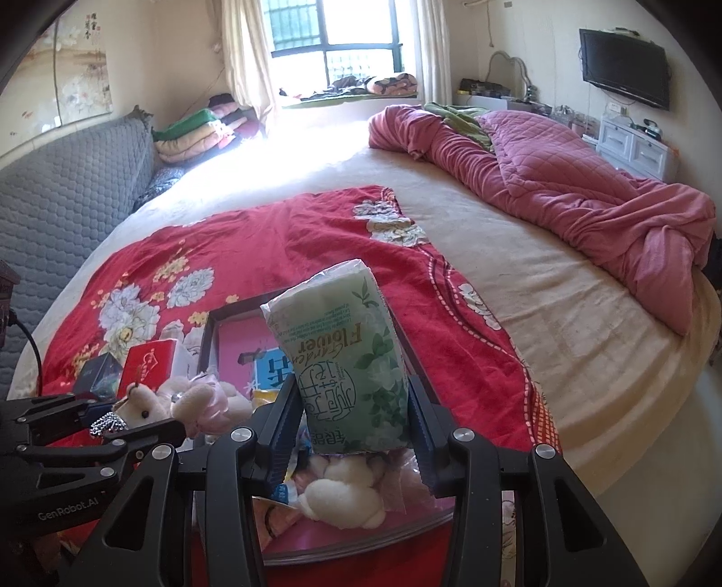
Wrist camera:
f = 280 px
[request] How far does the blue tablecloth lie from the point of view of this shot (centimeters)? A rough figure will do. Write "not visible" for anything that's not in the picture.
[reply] not visible
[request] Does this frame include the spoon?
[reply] Nope
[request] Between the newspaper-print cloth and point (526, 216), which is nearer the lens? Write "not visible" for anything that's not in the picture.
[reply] not visible
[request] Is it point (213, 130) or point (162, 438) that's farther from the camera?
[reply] point (213, 130)
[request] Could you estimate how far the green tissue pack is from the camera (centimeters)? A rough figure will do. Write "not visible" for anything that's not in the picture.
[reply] 10
